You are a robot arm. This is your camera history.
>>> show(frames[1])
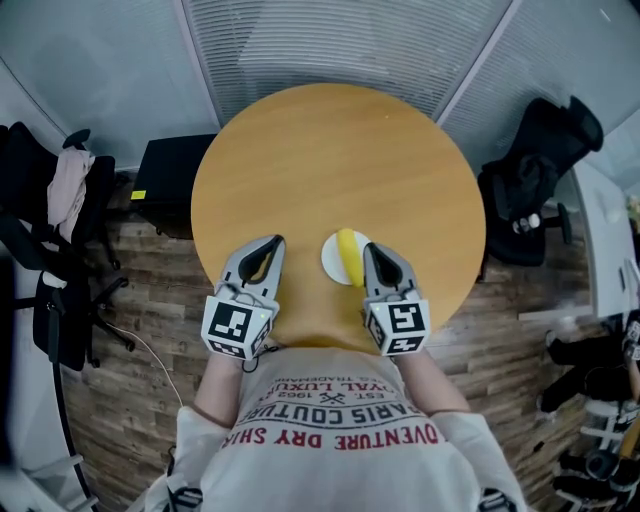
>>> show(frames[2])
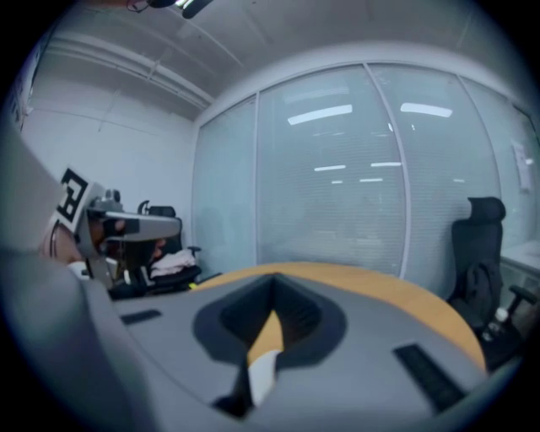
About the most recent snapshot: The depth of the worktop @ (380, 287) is four hundred one millimetres.
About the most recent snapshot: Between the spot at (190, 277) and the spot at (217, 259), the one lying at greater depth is the spot at (217, 259).
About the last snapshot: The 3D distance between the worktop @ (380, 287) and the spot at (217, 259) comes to one thousand four hundred fifty-six millimetres.
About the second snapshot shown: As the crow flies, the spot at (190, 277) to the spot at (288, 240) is one thousand seventy-three millimetres.
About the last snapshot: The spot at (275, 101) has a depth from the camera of nine hundred sixty-three millimetres.
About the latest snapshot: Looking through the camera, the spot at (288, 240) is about nine hundred fifteen millimetres away.
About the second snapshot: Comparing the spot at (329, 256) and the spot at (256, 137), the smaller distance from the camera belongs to the spot at (329, 256).
